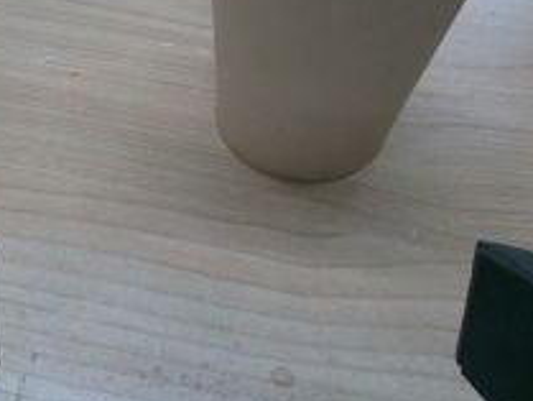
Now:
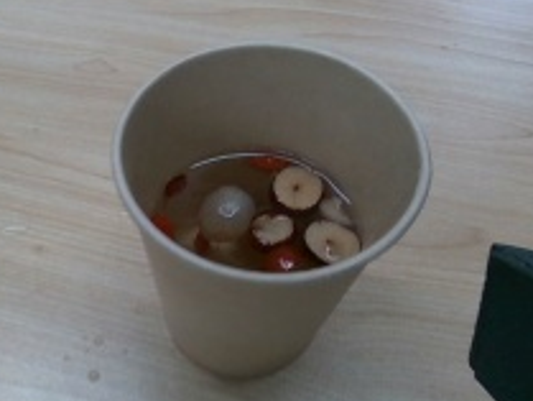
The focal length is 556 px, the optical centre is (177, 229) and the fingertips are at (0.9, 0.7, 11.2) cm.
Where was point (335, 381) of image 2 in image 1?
[413, 184]
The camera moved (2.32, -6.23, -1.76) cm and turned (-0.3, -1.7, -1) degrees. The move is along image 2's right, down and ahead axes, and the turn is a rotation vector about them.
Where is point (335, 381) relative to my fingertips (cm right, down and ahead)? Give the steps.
In image 1: (413, 184)
Lens distortion: small
Without the rotation = (413, 184) rotated by (0.3, 1.7, 1) degrees = (434, 185)
Shift in y = 185 - 381 = -196 px
Pixels from centre = 185 - 229 = -44 px
Depth = (focal length * move down - pixels from centre * move ahead) / shift = (556 * (-6.23) - (-44) * (-1.76)) / (-196) = (-3463.88 - 77.44) / (-196) = -3541.32 / (-196) = 18.1 cm
Right of the camera = (x - centre x) * depth / focal length = (335 - 177) * 18.1 / 556 = 5.1 cm
Down from the camera = (y - centre y) * depth / focal length = (381 - 229) * 18.1 / 556 = 4.9 cm
From the fingertips = (right, down, depth) - fingertips = (5.1, 4.9, 18.1) - (0.9, 0.7, 11.2) = (4.2, 4.2, 6.9) cm
Would closing now pinch that exact spot? no
